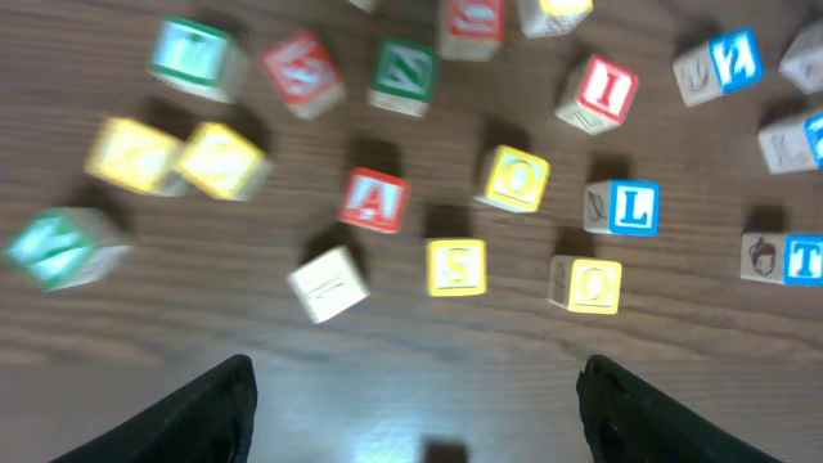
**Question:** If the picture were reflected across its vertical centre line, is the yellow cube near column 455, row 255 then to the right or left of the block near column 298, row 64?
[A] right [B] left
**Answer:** [B] left

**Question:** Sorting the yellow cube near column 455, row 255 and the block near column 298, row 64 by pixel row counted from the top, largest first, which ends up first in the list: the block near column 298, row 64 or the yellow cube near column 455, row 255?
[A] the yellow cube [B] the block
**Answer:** [A] the yellow cube

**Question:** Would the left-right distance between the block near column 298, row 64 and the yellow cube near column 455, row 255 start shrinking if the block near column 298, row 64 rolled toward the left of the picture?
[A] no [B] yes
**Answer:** [A] no

